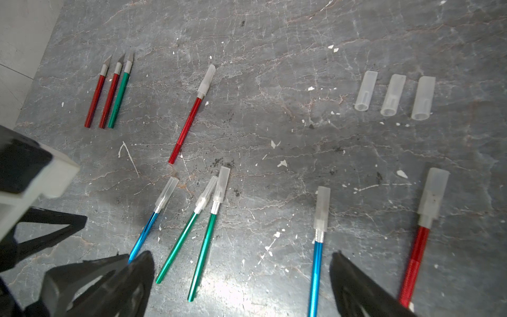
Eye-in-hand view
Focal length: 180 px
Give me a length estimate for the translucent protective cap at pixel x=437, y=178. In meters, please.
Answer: 0.049 meters or so.
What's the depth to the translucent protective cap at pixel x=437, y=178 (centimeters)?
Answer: Around 15.4 centimeters.
